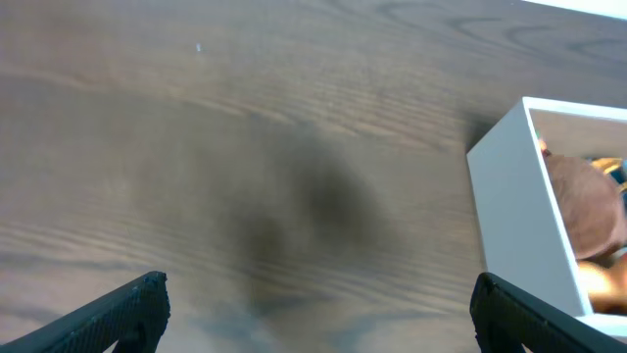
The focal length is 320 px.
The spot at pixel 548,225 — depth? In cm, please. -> About 23.4cm.
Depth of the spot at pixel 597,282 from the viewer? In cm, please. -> It's 25.9cm away.
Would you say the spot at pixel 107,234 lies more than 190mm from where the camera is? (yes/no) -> Yes
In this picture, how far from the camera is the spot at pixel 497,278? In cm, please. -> Estimated at 8.5cm.
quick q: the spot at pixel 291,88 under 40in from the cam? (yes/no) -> Yes
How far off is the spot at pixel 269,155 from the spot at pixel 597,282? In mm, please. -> 315mm
